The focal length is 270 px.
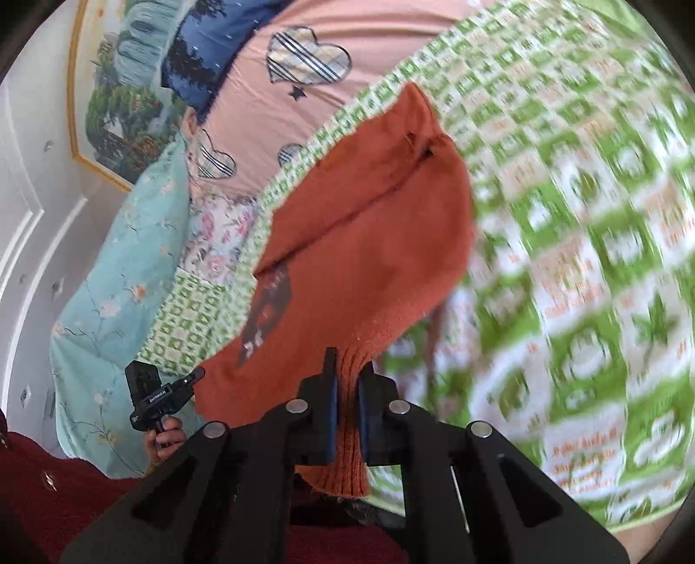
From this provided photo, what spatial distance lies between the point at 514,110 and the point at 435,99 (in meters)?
0.17

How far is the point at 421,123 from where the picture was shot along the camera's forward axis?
31.1cm

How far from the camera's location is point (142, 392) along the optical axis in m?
0.33

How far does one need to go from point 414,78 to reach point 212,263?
81.7 cm

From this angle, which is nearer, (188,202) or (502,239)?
(502,239)

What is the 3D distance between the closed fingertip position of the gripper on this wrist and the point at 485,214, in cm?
15.0

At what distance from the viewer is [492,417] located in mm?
109

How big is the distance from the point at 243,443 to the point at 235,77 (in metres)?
0.76

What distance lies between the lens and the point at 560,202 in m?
0.12

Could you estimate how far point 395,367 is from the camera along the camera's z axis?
0.19 metres

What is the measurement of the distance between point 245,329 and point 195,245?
1.775 ft

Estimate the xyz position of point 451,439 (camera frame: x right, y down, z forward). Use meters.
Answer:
(0.034, 0.048, 0.069)

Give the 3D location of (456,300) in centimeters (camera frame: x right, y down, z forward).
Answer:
(7.5, 0.9, 16.6)

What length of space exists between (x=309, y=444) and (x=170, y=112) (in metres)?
1.30

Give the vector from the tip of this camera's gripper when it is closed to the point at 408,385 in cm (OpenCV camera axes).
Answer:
(4.3, 3.2, 4.2)

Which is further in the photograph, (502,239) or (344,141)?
(344,141)

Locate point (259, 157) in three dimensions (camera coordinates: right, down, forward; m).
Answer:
(-0.261, -0.402, 0.734)

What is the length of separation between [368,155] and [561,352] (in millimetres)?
416

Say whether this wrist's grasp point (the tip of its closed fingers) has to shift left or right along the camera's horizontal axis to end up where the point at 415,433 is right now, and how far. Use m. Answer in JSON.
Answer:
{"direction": "right", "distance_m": 0.020}

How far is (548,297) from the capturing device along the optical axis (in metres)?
0.11

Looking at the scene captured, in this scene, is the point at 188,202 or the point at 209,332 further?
the point at 188,202

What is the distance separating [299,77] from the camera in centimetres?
48.3

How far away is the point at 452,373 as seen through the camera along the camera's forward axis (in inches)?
5.72

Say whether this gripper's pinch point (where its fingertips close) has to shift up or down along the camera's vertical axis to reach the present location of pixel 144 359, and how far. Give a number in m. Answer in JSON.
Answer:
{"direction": "down", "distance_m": 0.183}

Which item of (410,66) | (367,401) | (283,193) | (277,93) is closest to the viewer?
(367,401)

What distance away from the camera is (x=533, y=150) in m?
0.16

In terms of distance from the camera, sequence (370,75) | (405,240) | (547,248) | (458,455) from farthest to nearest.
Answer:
(370,75) > (405,240) > (547,248) > (458,455)
